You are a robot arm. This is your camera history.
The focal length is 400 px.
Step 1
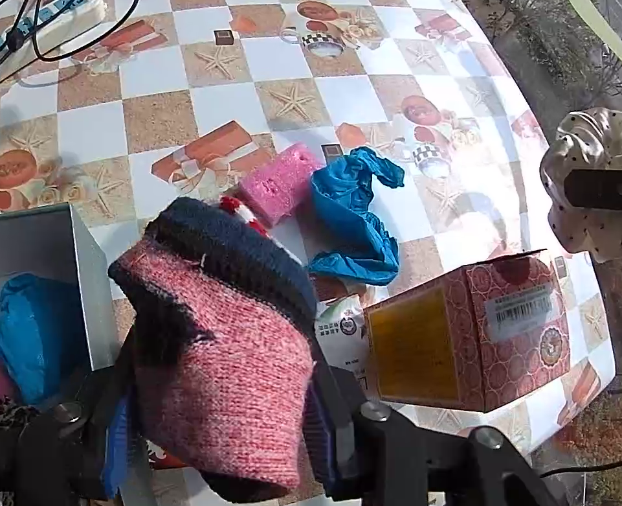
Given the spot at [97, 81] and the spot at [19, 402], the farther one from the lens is the spot at [97, 81].
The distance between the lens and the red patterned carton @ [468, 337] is 20 centimetres.
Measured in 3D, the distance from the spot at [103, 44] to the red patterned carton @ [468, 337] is 43 centimetres.
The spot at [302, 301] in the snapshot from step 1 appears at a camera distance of 10 centimetres.
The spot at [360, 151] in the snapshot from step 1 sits 35 centimetres from the camera.
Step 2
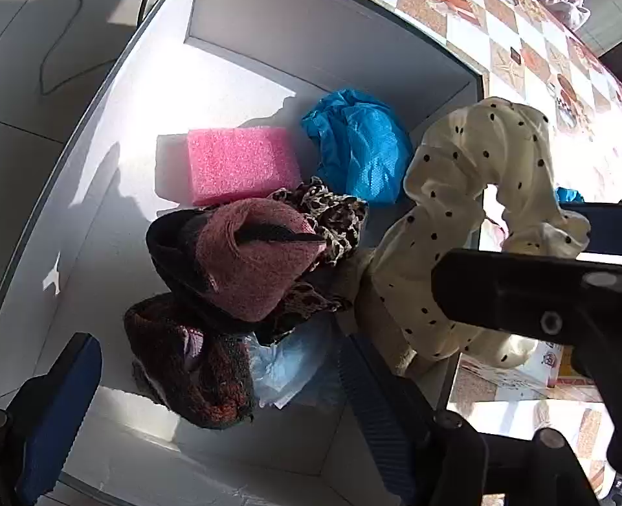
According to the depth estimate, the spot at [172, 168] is 25 centimetres from the camera.
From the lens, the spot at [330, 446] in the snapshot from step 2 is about 25 centimetres away.
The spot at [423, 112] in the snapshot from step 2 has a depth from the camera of 30 centimetres.
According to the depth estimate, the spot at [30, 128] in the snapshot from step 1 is 30 centimetres from the camera.
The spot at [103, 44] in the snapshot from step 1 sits 34 centimetres from the camera.
